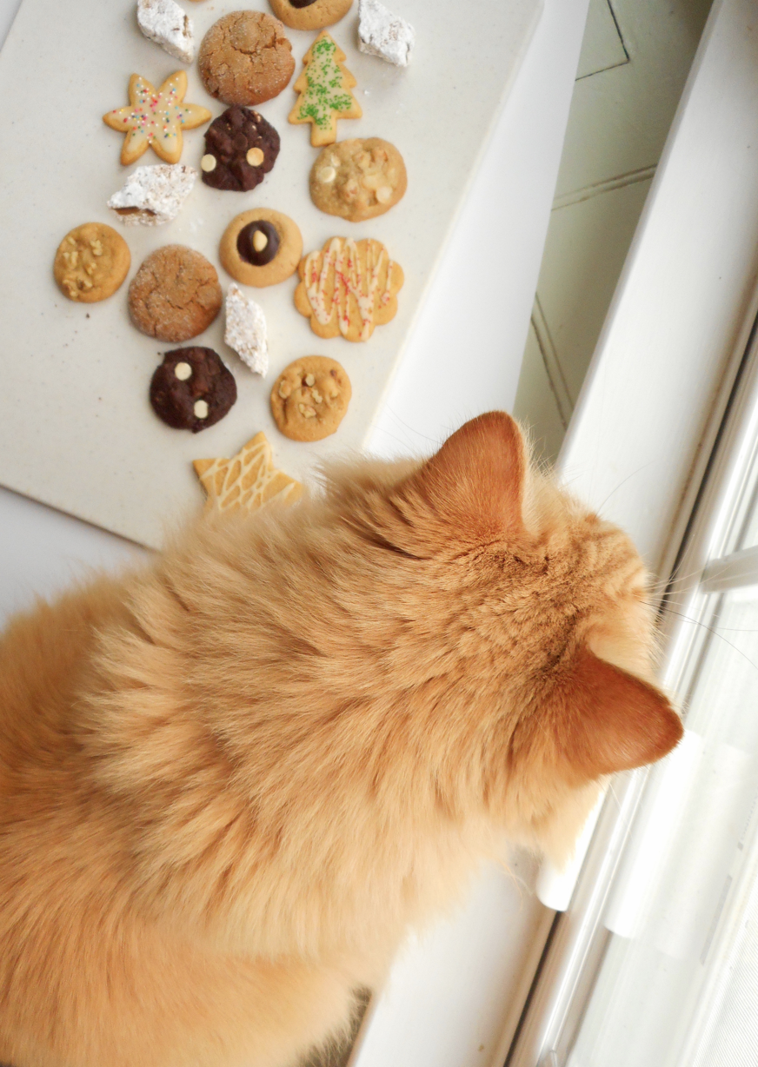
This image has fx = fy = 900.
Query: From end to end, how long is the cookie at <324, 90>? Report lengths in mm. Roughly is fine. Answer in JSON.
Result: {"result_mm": 67}
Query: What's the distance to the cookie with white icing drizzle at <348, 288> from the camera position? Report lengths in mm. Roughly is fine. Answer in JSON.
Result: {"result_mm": 526}
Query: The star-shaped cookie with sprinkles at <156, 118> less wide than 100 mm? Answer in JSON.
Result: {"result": true}
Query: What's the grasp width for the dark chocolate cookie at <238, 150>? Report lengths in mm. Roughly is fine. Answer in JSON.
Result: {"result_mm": 50}
